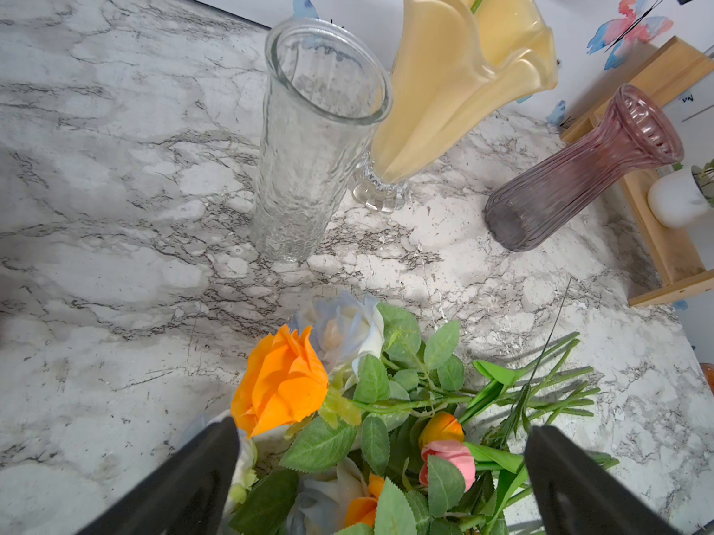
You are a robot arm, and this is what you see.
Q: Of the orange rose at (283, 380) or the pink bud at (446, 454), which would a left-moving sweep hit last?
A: The orange rose
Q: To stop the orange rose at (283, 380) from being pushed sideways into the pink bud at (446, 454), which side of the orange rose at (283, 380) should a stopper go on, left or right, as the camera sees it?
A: Right
